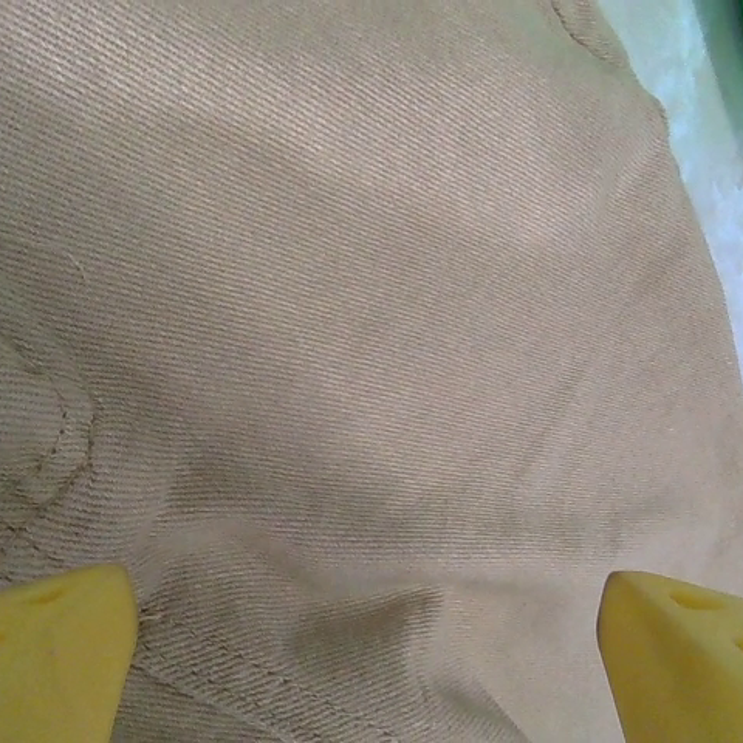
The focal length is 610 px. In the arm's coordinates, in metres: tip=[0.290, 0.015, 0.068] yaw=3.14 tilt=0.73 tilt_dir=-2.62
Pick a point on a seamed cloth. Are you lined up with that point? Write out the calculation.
Seamed cloth: at (342, 341)
Spot straight below the gripper: (217, 505)
Gap right in the image ≈ 0.033 m
Gap up in the image ≈ 0.036 m
Image right, in the arm's axes = (cos(yaw), sin(yaw)) = (cos(3.14), sin(3.14)) = (-1.000, 0.002)
Image up, in the arm's axes = (-sin(yaw), cos(yaw)) = (-0.002, -1.000)
Move = gap right × image right + gap up × image up = 0.033 × (-1.000, 0.002) + 0.036 × (-0.002, -1.000) = (-0.033, -0.036) m
Goal = tip + move = (0.290, 0.015) + (-0.033, -0.036) = (0.257, -0.021) m
Length of the move = √((-0.033)² + (-0.036)²) = 0.049 m
Lined up (within 0.02 m)? 0.049 ≥ 0.02, so no
